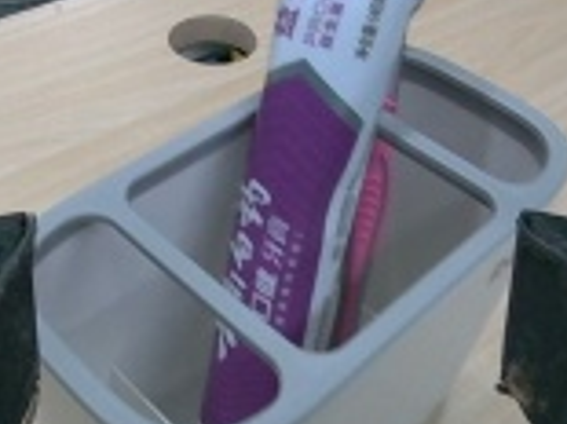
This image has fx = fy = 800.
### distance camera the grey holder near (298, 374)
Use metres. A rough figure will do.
0.16 metres

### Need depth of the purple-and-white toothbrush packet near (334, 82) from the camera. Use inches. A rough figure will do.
8 inches

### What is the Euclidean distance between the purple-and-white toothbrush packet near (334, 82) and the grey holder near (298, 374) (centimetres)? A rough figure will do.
8 centimetres

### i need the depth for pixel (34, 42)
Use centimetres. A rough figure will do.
43 centimetres

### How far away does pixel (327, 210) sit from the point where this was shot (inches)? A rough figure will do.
8 inches

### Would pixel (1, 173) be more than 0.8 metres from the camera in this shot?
No

